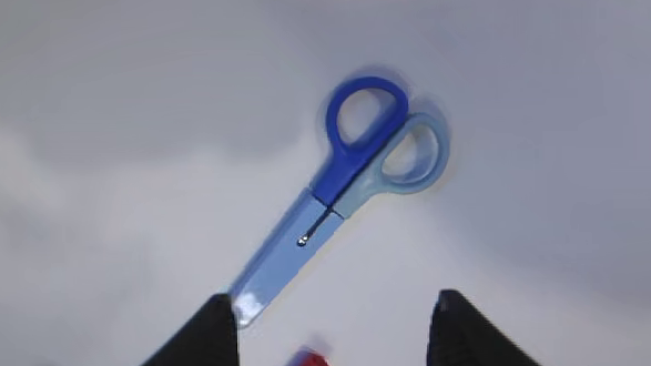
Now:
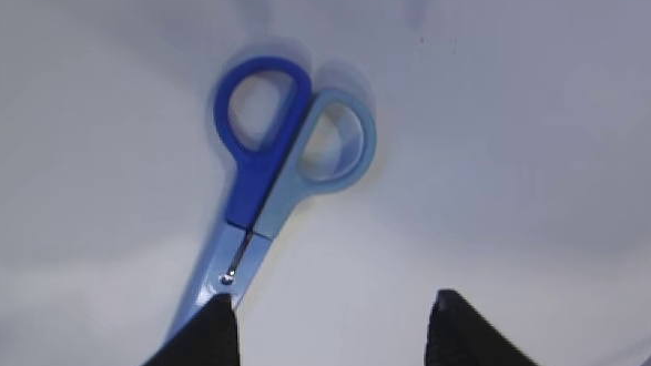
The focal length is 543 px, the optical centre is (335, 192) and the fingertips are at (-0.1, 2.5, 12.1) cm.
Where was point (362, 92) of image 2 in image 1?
[444, 121]
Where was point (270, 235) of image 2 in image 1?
[344, 215]
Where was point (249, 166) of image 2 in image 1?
[343, 156]
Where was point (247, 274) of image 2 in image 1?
[318, 242]
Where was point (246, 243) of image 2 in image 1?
[325, 217]
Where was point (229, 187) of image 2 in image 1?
[320, 169]
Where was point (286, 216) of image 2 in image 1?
[361, 204]
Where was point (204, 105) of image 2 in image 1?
[320, 103]
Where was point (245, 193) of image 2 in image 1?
[334, 177]
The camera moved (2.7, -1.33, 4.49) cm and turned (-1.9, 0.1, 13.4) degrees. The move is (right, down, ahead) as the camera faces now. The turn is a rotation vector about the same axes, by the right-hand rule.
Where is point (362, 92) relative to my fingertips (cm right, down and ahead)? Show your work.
Same point in image 1: (444, 121)
Lens distortion: small
Without the rotation = (444, 121) rotated by (1.9, -0.1, -13.4) degrees = (422, 79)
Shift in x = 422 - 362 = 60 px
Pixels from centre = 422 - 335 = 87 px
Depth = (focal length × move right - pixels from centre × move ahead) / shift = (543 × 2.7 - 87 × 4.49) / 60 = (1466.1 - 390.63) / 60 = 1075.47 / 60 = 17.9 cm
Right of the camera = (x - centre x) × depth / focal length = (362 - 335) × 17.9 / 543 = 0.9 cm
Down from the camera = (y - centre y) × depth / focal length = (92 - 192) × 17.9 / 543 = -3.3 cm
Offset = (right, down, depth) - fingertips = (0.9, -3.3, 17.9) - (-0.1, 2.5, 12.1) = (1.0, -5.8, 5.8) cm
Between the fingers? no
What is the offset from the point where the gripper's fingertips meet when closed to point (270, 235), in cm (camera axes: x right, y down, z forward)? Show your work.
Same point in image 1: (344, 215)
Lens distortion: small
Without the rotation = (344, 215) rotated by (1.9, -0.1, -13.4) degrees = (346, 195)
Shift in x = 346 - 270 = 76 px
Pixels from centre = 346 - 335 = 11 px
Depth = (focal length × move right - pixels from centre × move ahead) / shift = (543 × 2.7 - 11 × 4.49) / 76 = (1466.1 - 49.39) / 76 = 1416.71 / 76 = 18.6 cm
Right of the camera = (x - centre x) × depth / focal length = (270 - 335) × 18.6 / 543 = -2.2 cm
Down from the camera = (y - centre y) × depth / focal length = (235 - 192) × 18.6 / 543 = 1.5 cm
Offset = (right, down, depth) - fingertips = (-2.2, 1.5, 18.6) - (-0.1, 2.5, 12.1) = (-2.1, -1.0, 6.5) cm
Between the fingers? no
